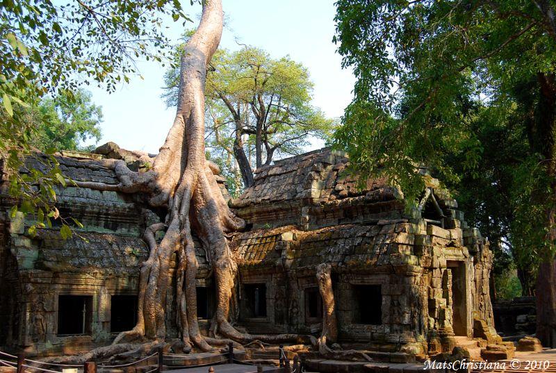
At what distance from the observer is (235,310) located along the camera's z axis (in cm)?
1435

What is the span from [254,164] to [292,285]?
1844 centimetres

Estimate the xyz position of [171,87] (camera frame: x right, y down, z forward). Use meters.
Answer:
(-5.01, -4.64, 28.80)

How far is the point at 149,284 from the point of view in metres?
12.8

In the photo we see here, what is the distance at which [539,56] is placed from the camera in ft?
37.5

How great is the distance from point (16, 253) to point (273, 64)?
17.2 meters

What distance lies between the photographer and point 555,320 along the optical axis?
15031mm

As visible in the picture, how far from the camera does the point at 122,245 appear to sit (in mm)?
13328

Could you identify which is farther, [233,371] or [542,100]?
[542,100]

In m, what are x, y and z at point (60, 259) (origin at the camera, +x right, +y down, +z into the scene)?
(-4.24, 1.42, 11.96)

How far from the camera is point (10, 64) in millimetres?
7148

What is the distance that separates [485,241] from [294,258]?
15.2 feet

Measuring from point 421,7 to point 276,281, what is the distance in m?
6.51

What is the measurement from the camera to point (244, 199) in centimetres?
1597

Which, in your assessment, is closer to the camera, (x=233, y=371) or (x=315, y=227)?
(x=233, y=371)

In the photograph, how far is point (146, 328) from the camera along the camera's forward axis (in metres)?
12.6

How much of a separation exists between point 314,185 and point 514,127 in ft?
29.1

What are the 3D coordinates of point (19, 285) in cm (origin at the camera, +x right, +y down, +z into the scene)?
(-485, 187, 1152)

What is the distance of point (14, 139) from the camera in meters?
7.16

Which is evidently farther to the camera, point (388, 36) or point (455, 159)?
point (455, 159)

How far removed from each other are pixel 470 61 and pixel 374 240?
3.95 meters

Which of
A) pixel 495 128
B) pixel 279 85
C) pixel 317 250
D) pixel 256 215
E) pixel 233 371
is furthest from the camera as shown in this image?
pixel 279 85

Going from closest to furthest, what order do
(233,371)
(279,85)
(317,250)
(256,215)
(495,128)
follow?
1. (233,371)
2. (317,250)
3. (256,215)
4. (495,128)
5. (279,85)
